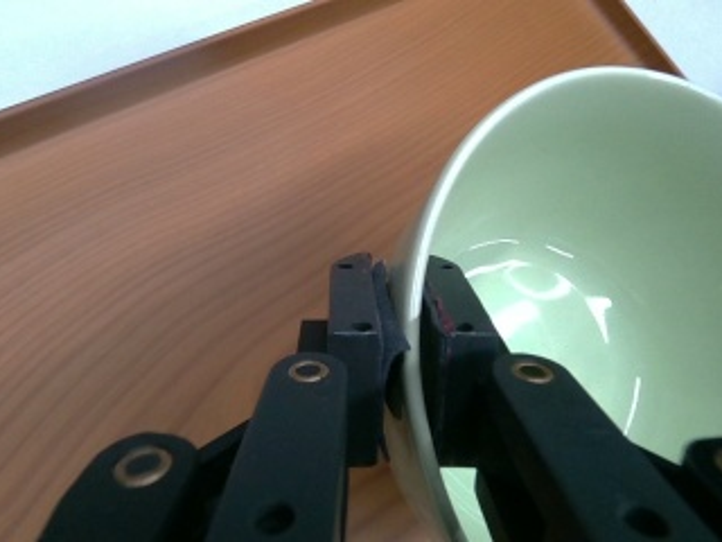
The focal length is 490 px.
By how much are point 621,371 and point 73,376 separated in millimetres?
163

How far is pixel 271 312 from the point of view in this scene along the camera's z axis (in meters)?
0.167

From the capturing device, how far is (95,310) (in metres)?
0.147

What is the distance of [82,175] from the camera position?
6.19 inches

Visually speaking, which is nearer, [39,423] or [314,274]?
[39,423]

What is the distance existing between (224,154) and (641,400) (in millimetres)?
158

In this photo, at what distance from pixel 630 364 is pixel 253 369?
0.380 feet

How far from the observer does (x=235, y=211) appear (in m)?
0.173

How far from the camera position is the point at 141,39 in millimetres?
182

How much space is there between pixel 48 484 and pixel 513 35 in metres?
0.276

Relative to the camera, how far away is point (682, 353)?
0.134 m

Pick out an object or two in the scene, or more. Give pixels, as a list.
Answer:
- bowl [630,213]

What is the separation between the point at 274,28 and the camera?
0.640 ft

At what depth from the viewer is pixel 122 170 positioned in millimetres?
163

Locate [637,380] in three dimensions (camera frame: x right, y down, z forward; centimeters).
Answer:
(8.1, 3.2, 14.6)

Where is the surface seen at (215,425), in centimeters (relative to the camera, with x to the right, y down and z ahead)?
(-4.5, 4.8, 15.0)

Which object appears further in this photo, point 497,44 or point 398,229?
point 497,44

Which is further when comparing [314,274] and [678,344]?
[314,274]
